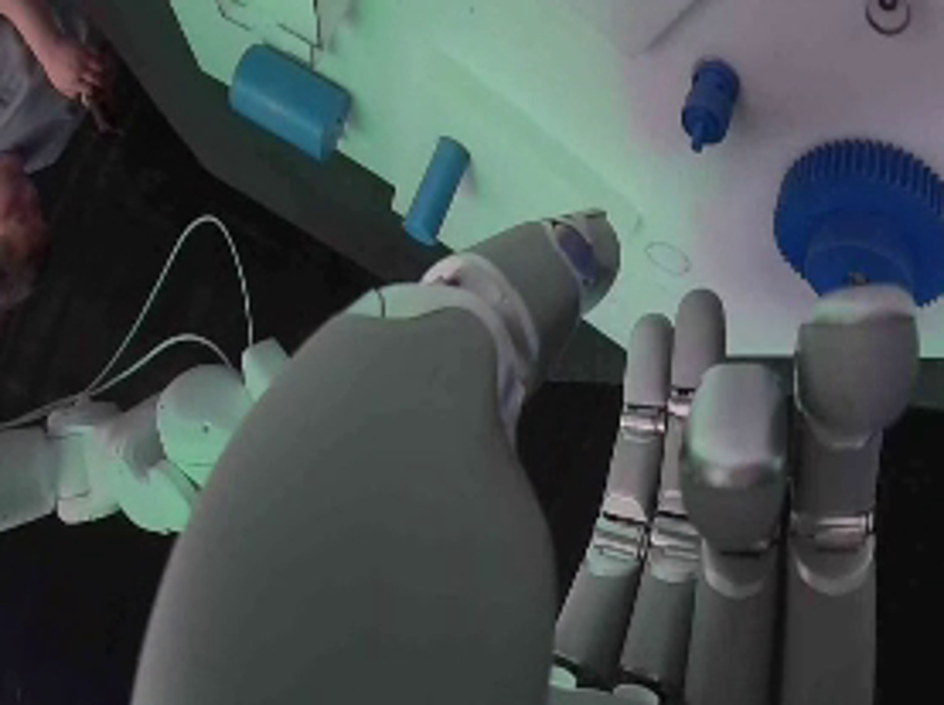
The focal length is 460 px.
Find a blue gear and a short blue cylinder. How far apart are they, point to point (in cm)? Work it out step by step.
Blue gear: pixel (853, 209), depth ~ 11.1 cm
Short blue cylinder: pixel (274, 90), depth ~ 19.8 cm
Gap across the image ~ 24.3 cm
Depth gap = 19.8 - 11.1 = 8.7 cm
Distance = sqrt(gap across the image**2 + depth gap**2) = sqrt(24.3**2 + 8.7**2) = 25.8 cm
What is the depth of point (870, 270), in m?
0.114
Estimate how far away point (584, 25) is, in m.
0.121
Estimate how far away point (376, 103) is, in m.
0.215
